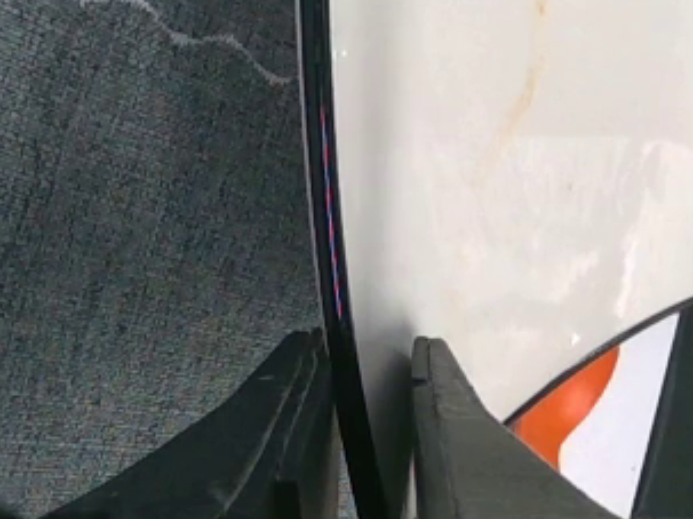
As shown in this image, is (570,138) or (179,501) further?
(570,138)

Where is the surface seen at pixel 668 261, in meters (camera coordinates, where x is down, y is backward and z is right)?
(0.001, -0.261, 0.096)

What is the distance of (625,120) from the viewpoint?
0.746 ft

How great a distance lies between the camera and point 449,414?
0.103 m

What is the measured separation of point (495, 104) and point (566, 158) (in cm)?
3.4

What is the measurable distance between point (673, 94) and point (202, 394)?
0.514 feet

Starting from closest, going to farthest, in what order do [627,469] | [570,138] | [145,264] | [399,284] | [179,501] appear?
[179,501] → [399,284] → [145,264] → [570,138] → [627,469]

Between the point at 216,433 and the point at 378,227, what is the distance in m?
0.056

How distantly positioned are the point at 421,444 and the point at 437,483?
0.011m

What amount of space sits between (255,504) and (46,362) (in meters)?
0.097

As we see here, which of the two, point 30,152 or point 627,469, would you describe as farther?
point 627,469

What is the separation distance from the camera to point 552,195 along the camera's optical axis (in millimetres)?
203

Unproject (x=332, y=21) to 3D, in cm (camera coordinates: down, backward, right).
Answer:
(-3.6, -13.5, -0.2)

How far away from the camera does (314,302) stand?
202 mm

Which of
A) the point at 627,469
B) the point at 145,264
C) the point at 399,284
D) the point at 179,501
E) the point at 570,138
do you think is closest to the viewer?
the point at 179,501

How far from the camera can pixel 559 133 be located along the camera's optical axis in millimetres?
203

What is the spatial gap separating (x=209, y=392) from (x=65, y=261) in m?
0.043

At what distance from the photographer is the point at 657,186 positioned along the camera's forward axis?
0.247m

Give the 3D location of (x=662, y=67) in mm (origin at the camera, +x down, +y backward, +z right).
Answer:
(-53, -241, 87)

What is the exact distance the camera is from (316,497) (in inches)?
4.26

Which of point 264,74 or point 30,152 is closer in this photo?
point 30,152

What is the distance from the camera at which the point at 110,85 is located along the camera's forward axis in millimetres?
164

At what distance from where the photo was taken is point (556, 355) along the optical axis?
0.701 ft
